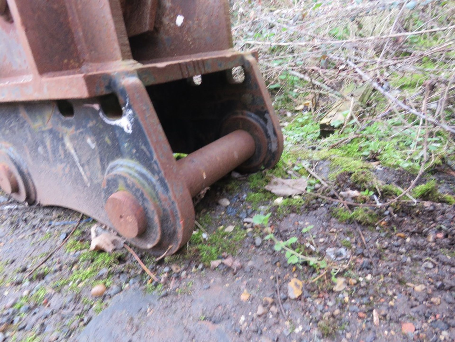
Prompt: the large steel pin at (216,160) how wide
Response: About 7.5 cm.

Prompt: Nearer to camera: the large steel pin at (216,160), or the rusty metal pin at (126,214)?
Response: The rusty metal pin.

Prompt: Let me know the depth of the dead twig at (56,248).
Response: About 81.8 cm.

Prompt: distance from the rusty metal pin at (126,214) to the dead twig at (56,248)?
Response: About 23.2 cm.

